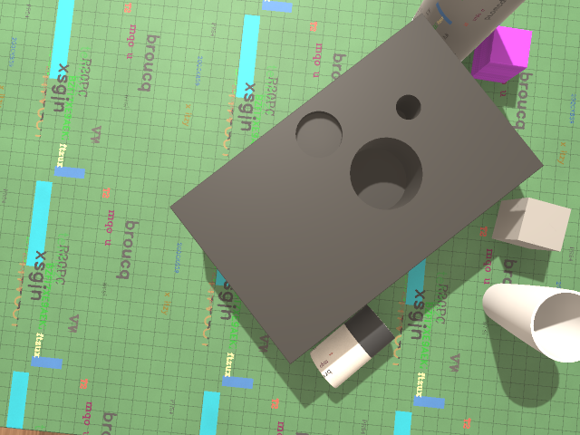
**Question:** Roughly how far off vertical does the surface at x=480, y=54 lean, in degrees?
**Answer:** 0

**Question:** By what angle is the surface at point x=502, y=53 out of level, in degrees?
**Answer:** 0

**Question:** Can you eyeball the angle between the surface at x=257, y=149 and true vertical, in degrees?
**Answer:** 90

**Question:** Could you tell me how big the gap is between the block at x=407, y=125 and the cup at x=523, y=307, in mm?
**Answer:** 67

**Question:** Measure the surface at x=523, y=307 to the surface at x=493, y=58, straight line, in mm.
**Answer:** 190

